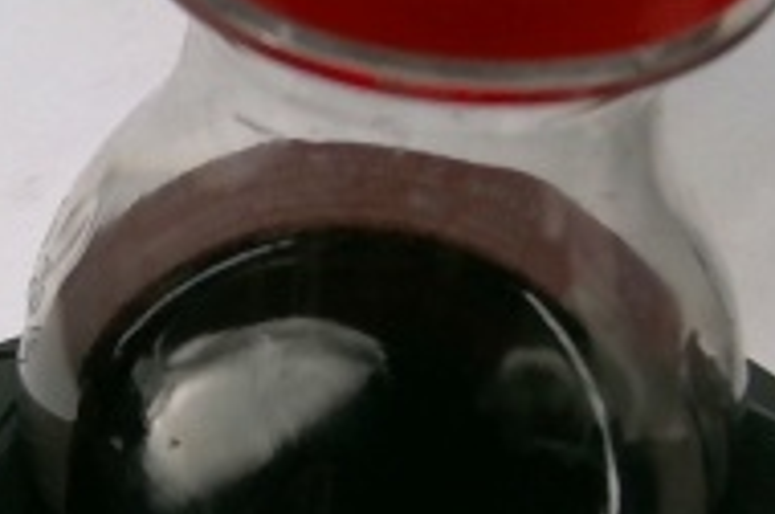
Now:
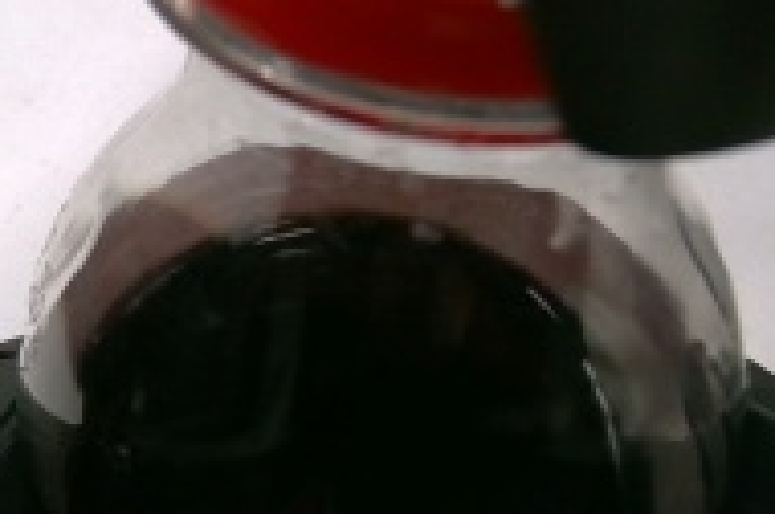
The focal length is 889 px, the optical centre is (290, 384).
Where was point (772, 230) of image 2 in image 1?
out of view
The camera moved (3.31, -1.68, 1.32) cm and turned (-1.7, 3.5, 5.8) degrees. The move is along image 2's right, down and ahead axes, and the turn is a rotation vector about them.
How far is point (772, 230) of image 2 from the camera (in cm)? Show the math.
Match in image 1: out of view, so can't triangulate
Depth by eye ≈ 24.4 cm
